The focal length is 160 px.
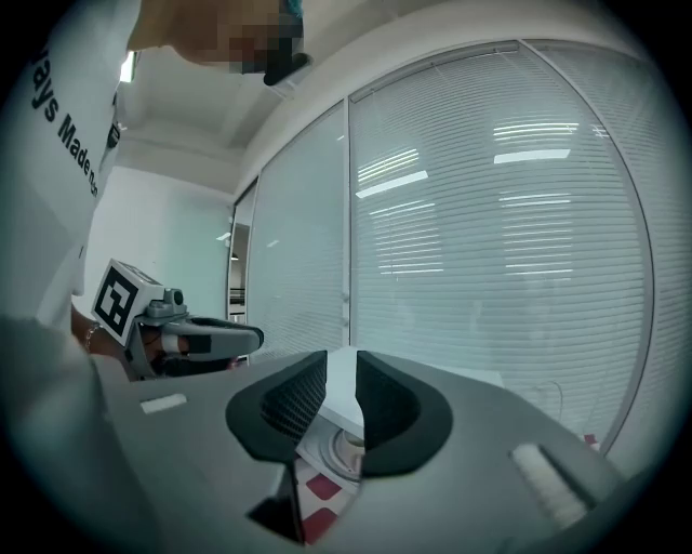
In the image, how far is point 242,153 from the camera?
2.107m

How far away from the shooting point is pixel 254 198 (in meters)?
1.456

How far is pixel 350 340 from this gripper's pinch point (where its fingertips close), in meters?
0.537

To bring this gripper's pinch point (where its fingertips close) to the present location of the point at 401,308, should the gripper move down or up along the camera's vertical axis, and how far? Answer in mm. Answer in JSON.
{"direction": "down", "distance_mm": 59}

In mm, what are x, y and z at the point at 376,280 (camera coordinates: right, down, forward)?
(110, 21, 583)

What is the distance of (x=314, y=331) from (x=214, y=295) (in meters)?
2.006

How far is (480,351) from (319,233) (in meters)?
0.788

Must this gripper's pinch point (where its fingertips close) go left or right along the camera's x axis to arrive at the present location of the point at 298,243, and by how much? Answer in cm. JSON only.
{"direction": "left", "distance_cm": 25.9}

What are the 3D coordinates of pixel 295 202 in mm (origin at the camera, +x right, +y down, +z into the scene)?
(-317, -454, 953)

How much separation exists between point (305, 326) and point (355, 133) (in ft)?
3.426

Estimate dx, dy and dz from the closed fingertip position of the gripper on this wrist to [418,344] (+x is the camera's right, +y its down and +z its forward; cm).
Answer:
(23.8, 16.9, 36.6)

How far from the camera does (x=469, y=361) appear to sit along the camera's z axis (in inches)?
14.75

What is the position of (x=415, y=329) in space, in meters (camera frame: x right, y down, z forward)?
(0.222, 0.174, 0.485)

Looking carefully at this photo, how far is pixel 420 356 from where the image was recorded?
46.6cm

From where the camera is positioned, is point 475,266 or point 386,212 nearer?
point 475,266

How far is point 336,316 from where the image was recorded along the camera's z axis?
0.680m

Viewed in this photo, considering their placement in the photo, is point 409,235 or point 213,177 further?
point 213,177

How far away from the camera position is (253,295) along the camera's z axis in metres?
1.281

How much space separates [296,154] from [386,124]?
73.4 cm

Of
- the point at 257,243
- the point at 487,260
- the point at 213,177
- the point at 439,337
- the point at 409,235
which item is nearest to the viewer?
the point at 487,260

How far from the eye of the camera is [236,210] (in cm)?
206.1

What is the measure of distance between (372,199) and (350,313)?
459 mm

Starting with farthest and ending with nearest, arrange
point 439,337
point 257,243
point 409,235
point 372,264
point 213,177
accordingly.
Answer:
point 213,177, point 257,243, point 372,264, point 409,235, point 439,337

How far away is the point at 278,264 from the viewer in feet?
3.367

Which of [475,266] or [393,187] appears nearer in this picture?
[475,266]

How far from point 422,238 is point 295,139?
1331 millimetres

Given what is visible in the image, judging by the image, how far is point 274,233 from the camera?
1.098 meters
